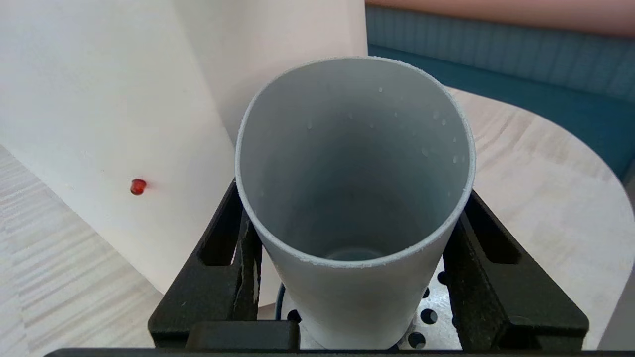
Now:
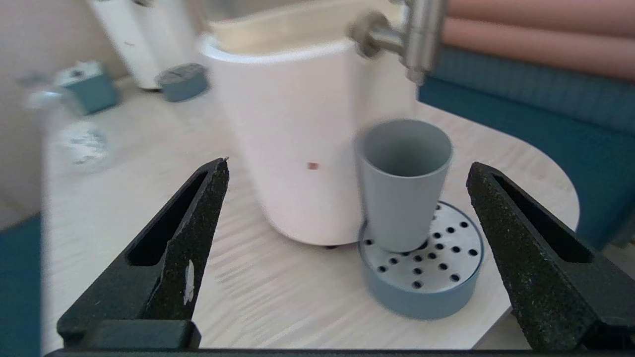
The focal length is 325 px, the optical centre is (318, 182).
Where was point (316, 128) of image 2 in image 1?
[114, 96]
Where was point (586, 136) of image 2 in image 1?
[566, 102]
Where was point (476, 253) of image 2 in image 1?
hidden
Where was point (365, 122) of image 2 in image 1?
[245, 76]
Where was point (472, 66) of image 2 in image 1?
[435, 32]
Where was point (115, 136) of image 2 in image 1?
out of view
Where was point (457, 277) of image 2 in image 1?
out of view
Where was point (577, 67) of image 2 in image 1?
[553, 24]
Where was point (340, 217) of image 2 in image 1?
hidden
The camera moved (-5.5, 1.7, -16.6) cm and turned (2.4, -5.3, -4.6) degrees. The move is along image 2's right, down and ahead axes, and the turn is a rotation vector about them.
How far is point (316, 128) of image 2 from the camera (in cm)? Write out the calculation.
In image 1: (114, 96)
Lens distortion: small
Without the rotation = (114, 96) rotated by (-2.4, 5.3, 4.6) degrees = (162, 100)
Disparity in x = 162 - 316 = -154 px
Pixels from centre = 162 - 318 = -156 px
Depth = (focal length * move right - pixels from centre * move ahead) / disparity = (325 * (-5.5) - (-156) * (-16.6)) / (-154) = (-1787.5 - 2589.6) / (-154) = -4377.1 / (-154) = 28.4 cm
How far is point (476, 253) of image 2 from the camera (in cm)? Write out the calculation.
In image 1: hidden, so can't triangulate
Estimated depth ≈ 31.2 cm
